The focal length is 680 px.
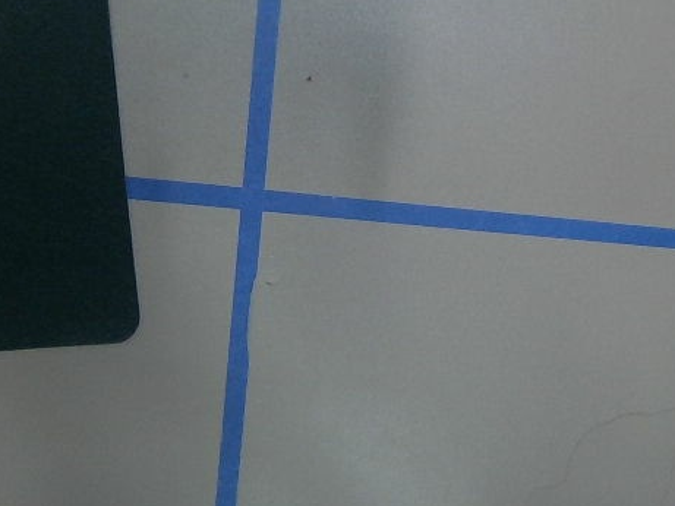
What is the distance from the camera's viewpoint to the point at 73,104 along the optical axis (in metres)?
0.30

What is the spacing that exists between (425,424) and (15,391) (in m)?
0.19

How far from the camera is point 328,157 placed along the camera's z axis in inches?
12.38

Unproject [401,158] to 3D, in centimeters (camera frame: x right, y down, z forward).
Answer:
(3.0, -4.4, 31.8)

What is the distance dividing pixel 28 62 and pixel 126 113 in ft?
0.14

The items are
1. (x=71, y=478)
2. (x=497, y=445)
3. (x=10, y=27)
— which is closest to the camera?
(x=10, y=27)

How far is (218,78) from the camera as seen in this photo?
0.31 meters

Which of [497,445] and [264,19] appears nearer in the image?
[264,19]

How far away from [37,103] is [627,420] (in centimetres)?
32.2

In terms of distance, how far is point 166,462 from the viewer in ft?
1.05

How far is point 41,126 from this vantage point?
300mm

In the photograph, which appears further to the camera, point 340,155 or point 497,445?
point 497,445

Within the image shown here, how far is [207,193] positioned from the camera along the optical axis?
0.31m

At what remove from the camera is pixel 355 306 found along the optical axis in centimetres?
32.3

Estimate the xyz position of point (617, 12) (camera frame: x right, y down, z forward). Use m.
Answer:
(0.134, -0.115, 0.321)

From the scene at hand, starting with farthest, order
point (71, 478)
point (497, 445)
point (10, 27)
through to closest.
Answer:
point (497, 445) > point (71, 478) > point (10, 27)

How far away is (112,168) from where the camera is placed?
305 mm

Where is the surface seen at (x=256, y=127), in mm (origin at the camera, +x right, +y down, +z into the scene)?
(-36, -57, 310)

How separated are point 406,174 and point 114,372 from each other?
16.3 cm

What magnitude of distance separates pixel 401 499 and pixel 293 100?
0.664 ft

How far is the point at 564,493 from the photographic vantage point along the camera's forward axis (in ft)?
1.13

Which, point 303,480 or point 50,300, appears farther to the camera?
point 303,480

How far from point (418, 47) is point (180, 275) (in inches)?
5.96
